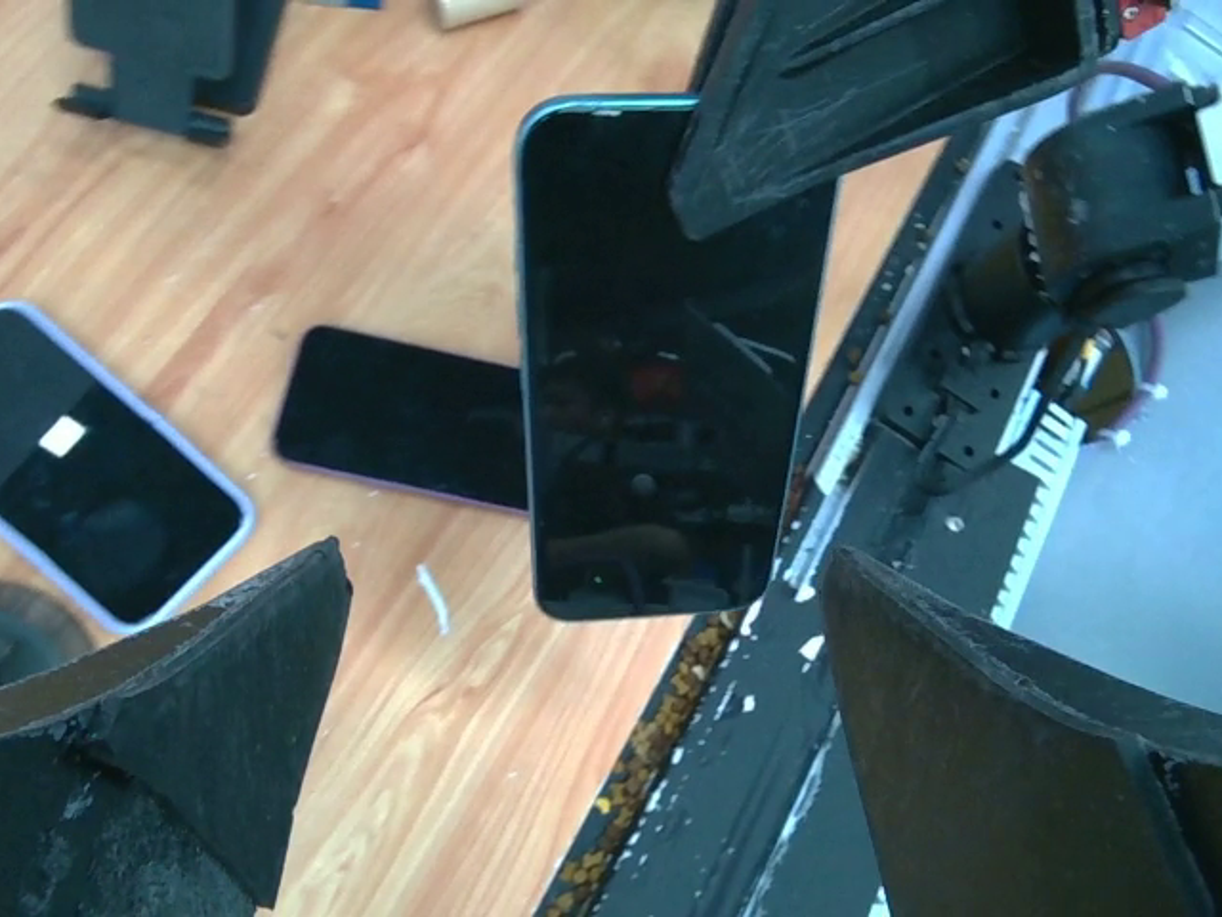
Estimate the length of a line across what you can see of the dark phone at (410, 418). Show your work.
Real size ≈ 6.9 cm
Edges: (396, 487), (426, 349)
Size in pixels = √((426 − 396)² + (487 − 349)²) = 141 px
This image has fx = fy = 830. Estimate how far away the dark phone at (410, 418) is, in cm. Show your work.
Distance = focal length × real size ÷ size in pixels = 830 × 6.9 ÷ 141 = 40.6 cm
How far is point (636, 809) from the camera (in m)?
0.382
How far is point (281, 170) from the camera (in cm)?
41.2
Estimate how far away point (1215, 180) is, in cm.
33.0
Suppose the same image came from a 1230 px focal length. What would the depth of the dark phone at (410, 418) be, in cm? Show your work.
Distance = focal length × real size ÷ size in pixels = 1230 × 6.9 ÷ 141 = 60.2 cm
